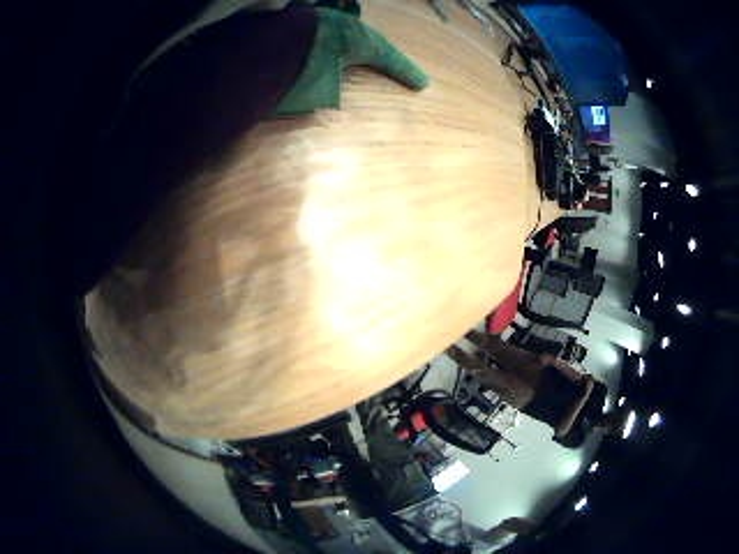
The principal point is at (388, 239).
point (x=474, y=349) distance from lens ... 185.2 centimeters
point (x=393, y=93) distance to camera ... 7.3 centimeters
closer one (point (x=428, y=287), point (x=419, y=183)) ... Point (x=419, y=183)
distance from point (x=407, y=305) to point (x=419, y=183) ... 7.7 centimeters
lens-to-point (x=322, y=218) distance ... 7.3 centimeters
point (x=412, y=333) range from camera ... 12.1 centimeters
distance camera to point (x=407, y=305) ... 11.1 centimeters
